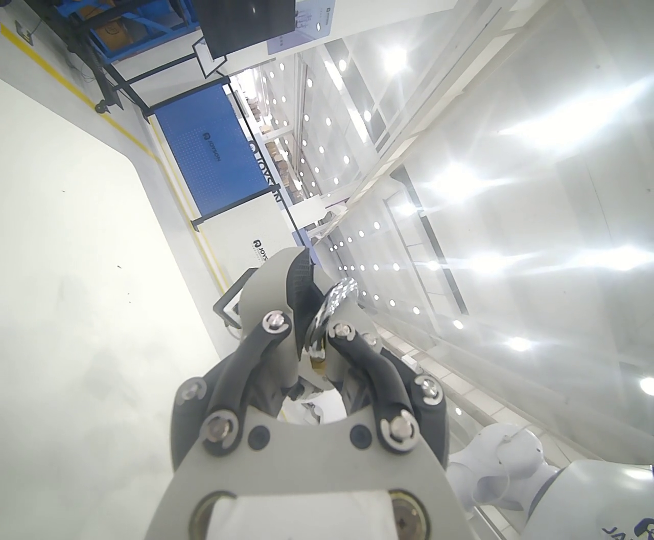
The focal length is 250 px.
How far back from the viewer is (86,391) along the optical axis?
0.248 meters

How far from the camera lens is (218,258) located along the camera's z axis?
10.245 feet

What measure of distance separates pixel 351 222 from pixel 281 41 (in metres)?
4.751

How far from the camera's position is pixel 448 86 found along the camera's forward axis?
3410mm

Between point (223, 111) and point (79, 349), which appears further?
point (223, 111)

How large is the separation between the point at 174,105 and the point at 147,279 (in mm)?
3525

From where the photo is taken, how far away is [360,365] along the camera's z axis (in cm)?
8.0

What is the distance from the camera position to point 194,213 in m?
3.051

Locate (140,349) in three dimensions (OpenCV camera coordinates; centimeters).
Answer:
(-27.2, 12.1, 36.4)

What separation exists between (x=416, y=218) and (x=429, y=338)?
10.078 feet

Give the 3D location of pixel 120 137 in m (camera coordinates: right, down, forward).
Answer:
(-1.759, -1.181, 2.064)

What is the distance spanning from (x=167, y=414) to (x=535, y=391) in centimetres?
613.6

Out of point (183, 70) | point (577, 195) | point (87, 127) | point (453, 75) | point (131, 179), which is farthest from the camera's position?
point (453, 75)

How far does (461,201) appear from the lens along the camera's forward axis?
164.29 inches

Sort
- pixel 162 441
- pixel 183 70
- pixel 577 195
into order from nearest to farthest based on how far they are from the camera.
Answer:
pixel 162 441 → pixel 183 70 → pixel 577 195

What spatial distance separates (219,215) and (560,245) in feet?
15.187

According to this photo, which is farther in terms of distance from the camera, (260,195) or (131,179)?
(260,195)

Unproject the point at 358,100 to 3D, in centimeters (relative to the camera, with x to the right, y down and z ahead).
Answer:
(77.7, -322.1, 455.1)

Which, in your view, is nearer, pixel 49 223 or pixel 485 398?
pixel 49 223

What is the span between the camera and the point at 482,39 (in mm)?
2901

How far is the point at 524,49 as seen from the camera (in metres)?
2.821

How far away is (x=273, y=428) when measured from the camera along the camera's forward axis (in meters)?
0.061

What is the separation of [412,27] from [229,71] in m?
2.816
